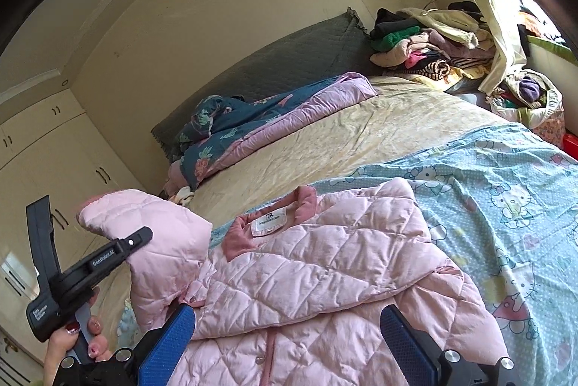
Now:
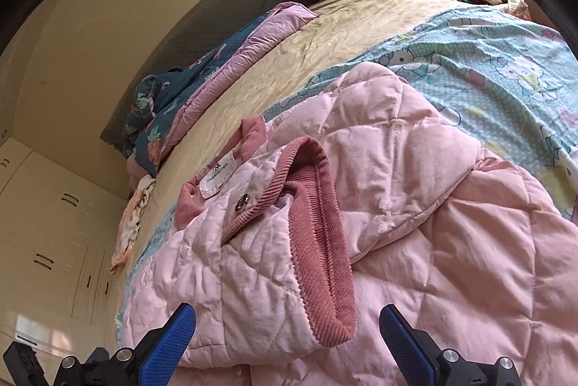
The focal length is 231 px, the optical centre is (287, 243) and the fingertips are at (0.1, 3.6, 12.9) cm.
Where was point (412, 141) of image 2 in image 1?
[404, 251]
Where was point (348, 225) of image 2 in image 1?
[356, 286]
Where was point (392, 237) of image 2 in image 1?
[377, 298]
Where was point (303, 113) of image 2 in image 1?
[348, 208]
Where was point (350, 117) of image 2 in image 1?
[375, 223]
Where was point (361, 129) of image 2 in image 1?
[379, 234]
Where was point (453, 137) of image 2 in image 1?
[428, 251]
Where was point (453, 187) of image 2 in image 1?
[417, 280]
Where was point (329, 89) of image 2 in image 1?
[369, 194]
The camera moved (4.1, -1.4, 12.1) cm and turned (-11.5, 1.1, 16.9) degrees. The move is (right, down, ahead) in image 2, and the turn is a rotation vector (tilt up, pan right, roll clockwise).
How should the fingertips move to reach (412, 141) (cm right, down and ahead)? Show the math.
In image 1: (404, 251)
Lens distortion: too large to triangulate
Estimated depth ~ 12.6 cm
Right of the camera ~ 8.3 cm
Down from the camera ~ -6.7 cm
Offset = (right, down, depth) - fingertips = (8.3, -6.7, 12.6) - (0.1, 3.6, 12.9) = (8.2, -10.3, -0.3) cm
Between the fingers? no
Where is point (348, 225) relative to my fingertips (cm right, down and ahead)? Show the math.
In image 1: (356, 286)
Lens distortion: small
With the camera's turn undone = (356, 286) rotated by (11.5, -1.1, -16.9) degrees = (353, 219)
Shift in y = 219 - 225 = -6 px, too small to triangulate
Estimated depth ~ 14.2 cm
Right of the camera = (x - centre x) * depth / focal length = (348 - 287) * 14.2 / 231 = 3.7 cm
Down from the camera = (y - centre y) * depth / focal length = (225 - 243) * 14.2 / 231 = -1.1 cm
Offset = (right, down, depth) - fingertips = (3.7, -1.1, 14.2) - (0.1, 3.6, 12.9) = (3.6, -4.7, 1.3) cm
Between the fingers? no
